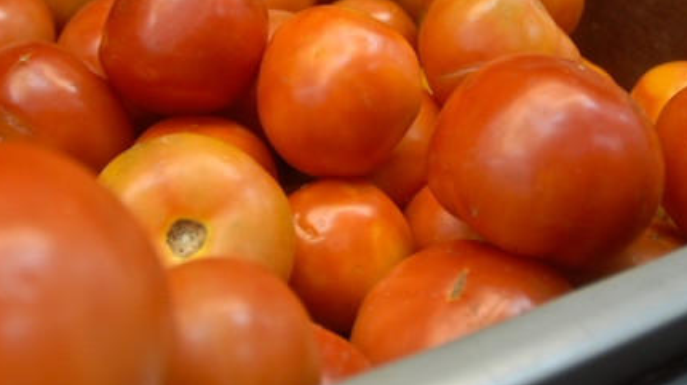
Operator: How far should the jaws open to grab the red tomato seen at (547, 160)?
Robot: Maybe 7.5 cm.
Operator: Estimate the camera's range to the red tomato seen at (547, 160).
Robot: 32.5 cm.
